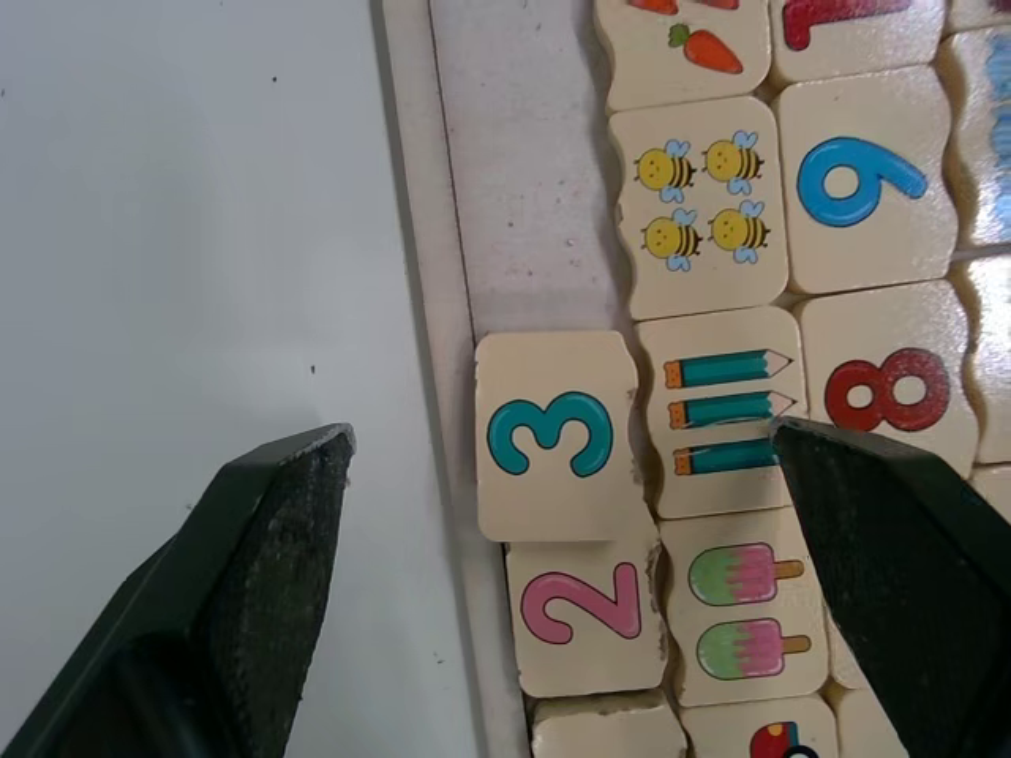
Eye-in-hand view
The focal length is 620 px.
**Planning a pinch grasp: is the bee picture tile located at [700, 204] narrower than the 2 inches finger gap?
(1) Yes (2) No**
(1)

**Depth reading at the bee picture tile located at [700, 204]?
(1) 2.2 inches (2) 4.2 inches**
(2)

